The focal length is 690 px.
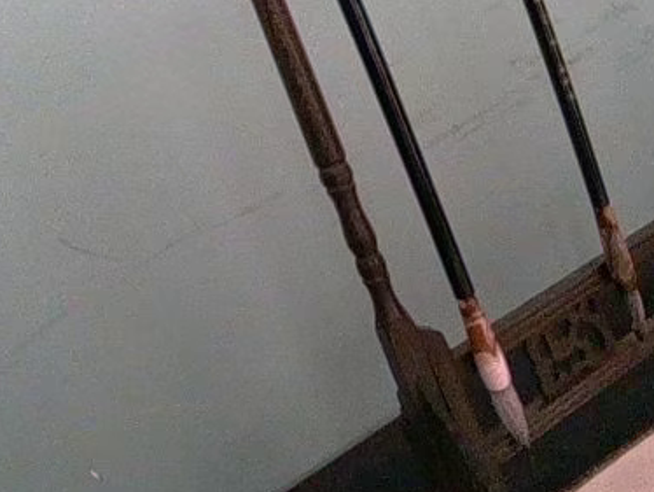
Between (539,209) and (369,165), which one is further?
(539,209)

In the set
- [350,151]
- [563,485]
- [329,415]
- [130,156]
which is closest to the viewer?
[563,485]

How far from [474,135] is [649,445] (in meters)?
0.238

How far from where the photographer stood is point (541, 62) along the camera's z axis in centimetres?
46.9

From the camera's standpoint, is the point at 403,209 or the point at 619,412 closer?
the point at 619,412

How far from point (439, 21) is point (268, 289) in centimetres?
20.3

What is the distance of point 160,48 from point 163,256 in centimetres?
12.1

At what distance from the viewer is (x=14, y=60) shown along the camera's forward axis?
0.356m

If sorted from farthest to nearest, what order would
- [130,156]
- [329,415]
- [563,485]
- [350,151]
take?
[329,415]
[350,151]
[130,156]
[563,485]

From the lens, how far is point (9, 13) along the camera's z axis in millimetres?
350

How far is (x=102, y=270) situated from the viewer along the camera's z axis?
399 mm

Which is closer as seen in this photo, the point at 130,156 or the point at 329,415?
the point at 130,156

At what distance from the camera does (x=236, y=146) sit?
40.9cm

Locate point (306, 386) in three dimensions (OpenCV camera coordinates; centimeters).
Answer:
(-1.3, 9.2, 46.3)

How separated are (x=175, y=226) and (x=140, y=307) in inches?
2.06

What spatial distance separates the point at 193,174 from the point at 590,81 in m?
0.290

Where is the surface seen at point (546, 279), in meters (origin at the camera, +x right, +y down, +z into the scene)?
(0.161, 0.024, 0.509)

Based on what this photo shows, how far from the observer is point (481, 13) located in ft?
1.458

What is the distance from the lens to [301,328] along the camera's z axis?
1.484 ft

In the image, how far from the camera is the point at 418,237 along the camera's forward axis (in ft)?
1.535

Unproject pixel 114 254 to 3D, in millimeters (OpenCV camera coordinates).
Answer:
(-123, 5, 399)

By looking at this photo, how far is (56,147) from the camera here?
0.374 metres

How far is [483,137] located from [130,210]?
237 mm
